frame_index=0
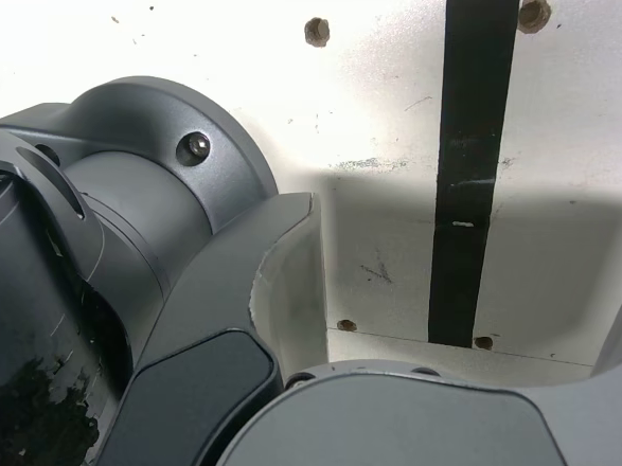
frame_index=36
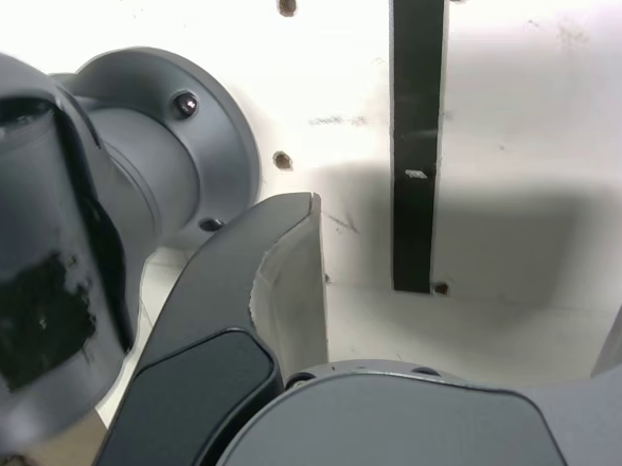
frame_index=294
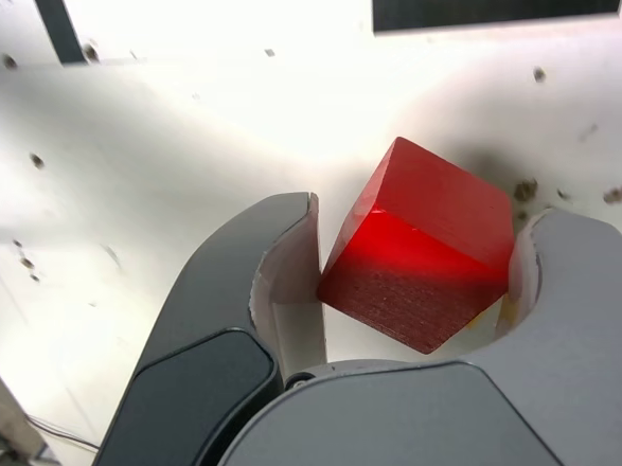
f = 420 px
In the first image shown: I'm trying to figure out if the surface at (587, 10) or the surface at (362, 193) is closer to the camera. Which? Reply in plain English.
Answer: It looks like the surface at (587, 10) is nearer.
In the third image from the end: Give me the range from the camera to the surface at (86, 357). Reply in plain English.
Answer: Maybe 11.4cm.
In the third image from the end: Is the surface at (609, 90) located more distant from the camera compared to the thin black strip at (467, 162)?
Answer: No
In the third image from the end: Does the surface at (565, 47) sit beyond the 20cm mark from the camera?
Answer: No
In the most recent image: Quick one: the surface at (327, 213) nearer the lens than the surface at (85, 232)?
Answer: Yes
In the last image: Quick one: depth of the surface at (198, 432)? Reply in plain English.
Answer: It's 6.0cm away.
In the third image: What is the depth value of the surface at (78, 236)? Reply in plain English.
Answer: I'd say 32.6cm.
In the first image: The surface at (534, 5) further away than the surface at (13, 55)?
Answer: No
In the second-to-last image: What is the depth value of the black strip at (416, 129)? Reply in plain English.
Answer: It's roughly 17.5cm from the lens.
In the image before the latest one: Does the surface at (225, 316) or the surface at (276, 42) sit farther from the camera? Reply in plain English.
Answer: the surface at (276, 42)
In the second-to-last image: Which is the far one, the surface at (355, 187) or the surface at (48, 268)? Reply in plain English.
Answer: The surface at (355, 187) is further.
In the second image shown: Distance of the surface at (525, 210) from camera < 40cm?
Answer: Yes
